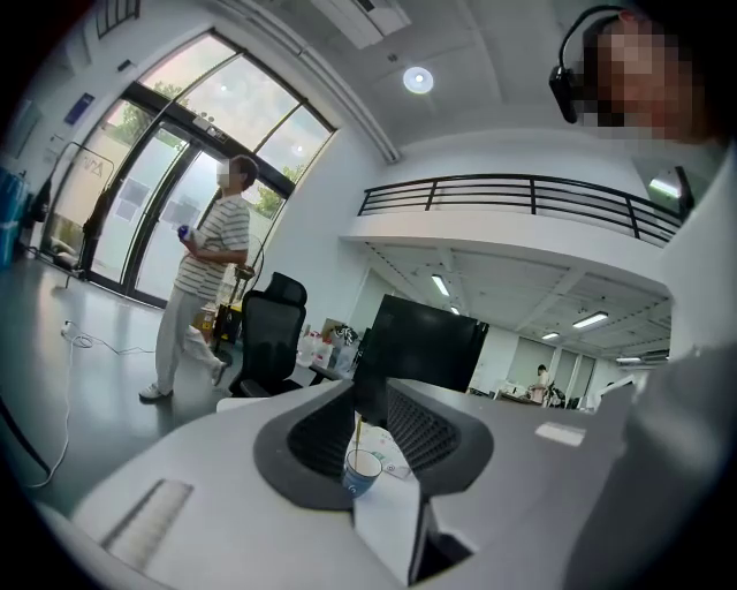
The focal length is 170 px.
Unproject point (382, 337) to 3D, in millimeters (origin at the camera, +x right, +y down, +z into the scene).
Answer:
(55, 153, 614)

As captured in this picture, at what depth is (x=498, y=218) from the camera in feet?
5.49

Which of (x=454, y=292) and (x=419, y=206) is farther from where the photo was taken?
(x=454, y=292)

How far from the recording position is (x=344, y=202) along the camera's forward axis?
321.8 cm

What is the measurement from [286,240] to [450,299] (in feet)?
14.26

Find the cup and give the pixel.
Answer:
(362, 471)

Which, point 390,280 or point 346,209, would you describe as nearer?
point 346,209

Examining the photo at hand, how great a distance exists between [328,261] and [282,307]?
93.28 inches

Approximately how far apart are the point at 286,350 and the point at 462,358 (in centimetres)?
104.3

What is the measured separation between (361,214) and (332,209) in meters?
0.65

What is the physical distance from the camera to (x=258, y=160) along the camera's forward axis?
207.0 centimetres

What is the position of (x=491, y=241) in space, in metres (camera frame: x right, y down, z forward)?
(1.396, -0.606, 1.678)

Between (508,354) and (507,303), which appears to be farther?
(508,354)

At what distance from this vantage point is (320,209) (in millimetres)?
2908

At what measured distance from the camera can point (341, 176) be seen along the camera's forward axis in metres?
3.01

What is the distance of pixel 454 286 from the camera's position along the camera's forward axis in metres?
3.94

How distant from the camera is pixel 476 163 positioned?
7.313ft

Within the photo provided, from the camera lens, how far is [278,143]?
2204 mm
